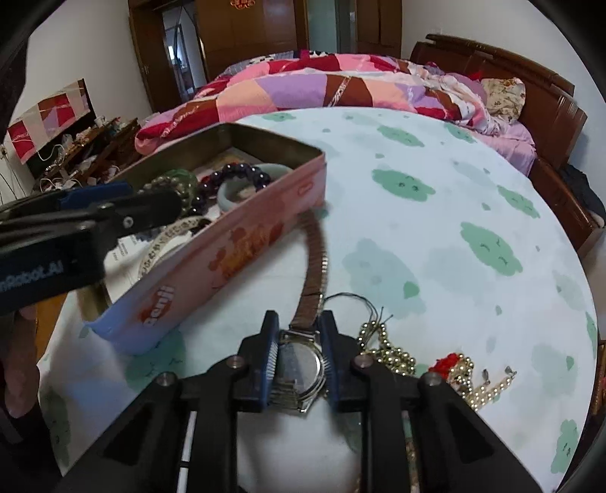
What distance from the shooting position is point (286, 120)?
30.9cm

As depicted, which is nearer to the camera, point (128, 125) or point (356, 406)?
point (356, 406)

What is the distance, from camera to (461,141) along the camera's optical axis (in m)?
0.257

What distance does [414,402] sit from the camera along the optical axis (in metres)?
0.061

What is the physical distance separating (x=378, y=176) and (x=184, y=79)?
4.564 m

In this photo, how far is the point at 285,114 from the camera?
0.325 meters

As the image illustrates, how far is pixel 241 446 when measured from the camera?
0.289 ft

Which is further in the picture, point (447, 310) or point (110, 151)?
point (110, 151)

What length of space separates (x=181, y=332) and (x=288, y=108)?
791 millimetres

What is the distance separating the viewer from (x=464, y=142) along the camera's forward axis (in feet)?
0.838

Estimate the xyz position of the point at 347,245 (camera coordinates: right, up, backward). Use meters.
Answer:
(0.038, 0.010, -0.165)

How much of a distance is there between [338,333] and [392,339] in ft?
0.151

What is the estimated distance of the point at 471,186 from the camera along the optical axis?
0.649 ft

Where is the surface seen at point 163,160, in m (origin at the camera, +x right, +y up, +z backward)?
(-0.138, 0.102, -0.196)

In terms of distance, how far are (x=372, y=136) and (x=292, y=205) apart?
0.196 m

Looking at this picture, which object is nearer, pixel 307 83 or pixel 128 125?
pixel 307 83

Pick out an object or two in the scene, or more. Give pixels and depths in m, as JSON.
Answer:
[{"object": "tin", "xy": [242, 243], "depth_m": 0.141}, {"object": "desk", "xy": [436, 235], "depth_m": 0.163}, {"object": "watch", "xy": [301, 366], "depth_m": 0.113}]

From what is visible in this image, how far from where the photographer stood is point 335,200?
0.196 metres
